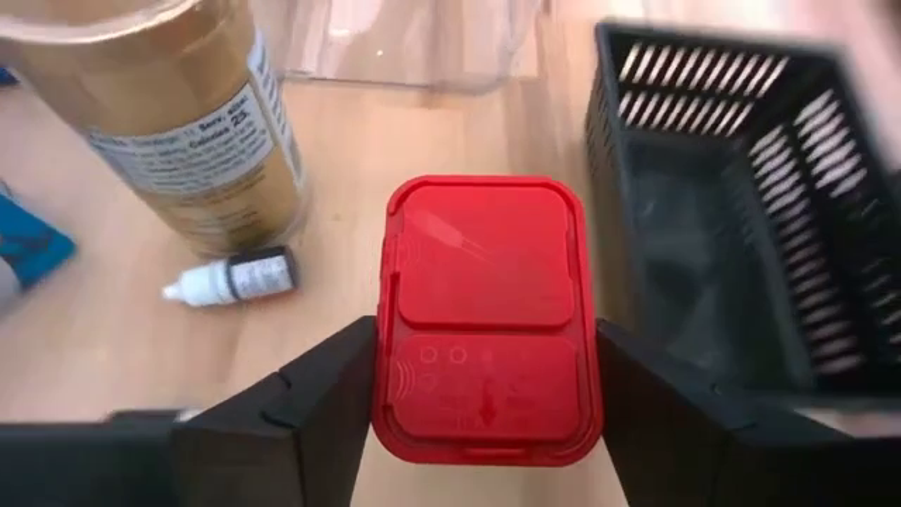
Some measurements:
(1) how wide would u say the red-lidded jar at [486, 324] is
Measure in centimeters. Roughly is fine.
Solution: 5 cm
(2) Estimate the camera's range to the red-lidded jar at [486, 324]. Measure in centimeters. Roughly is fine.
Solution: 10 cm
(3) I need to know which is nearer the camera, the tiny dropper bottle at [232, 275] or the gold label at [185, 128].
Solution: The gold label
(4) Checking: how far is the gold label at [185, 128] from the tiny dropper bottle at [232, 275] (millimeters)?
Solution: 69 mm
